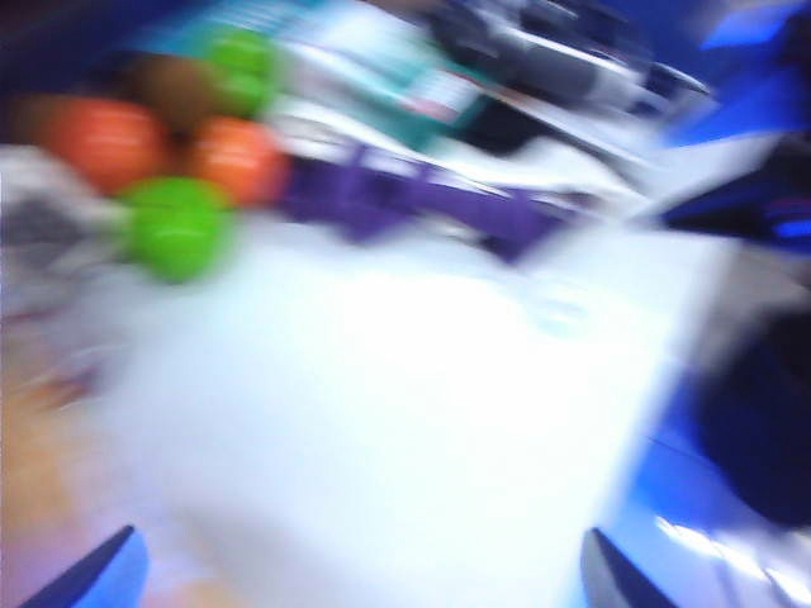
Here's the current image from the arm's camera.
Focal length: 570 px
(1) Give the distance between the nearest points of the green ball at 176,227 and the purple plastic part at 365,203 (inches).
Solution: 1.7 in.
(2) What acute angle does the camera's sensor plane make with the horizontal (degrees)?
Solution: 36 degrees.
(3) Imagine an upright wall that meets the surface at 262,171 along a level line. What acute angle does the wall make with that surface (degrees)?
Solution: 25 degrees.
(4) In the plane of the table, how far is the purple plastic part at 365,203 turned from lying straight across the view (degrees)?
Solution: 7 degrees.
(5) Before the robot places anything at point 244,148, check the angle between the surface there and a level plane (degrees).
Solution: 47 degrees.
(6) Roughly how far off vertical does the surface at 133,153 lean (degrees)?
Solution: 26 degrees.
